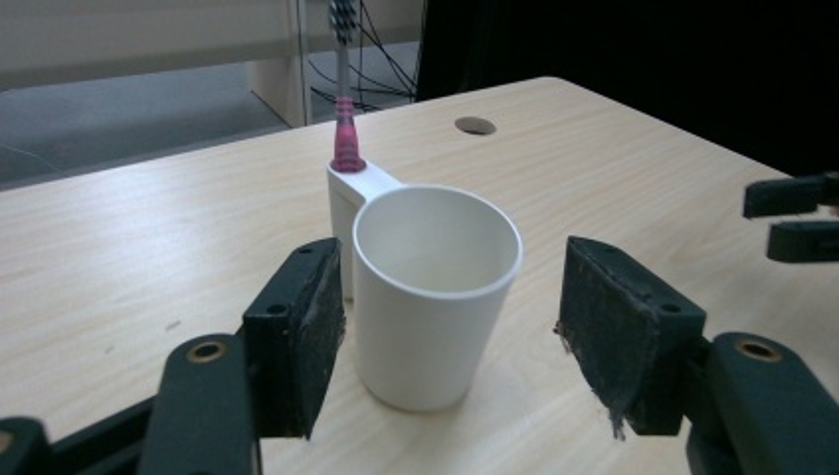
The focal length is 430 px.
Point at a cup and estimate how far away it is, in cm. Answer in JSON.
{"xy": [432, 252], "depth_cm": 23.9}
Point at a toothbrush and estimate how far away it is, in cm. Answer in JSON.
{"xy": [347, 163], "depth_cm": 22.2}
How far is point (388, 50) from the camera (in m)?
2.024
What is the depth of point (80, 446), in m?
0.058
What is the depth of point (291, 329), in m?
0.070
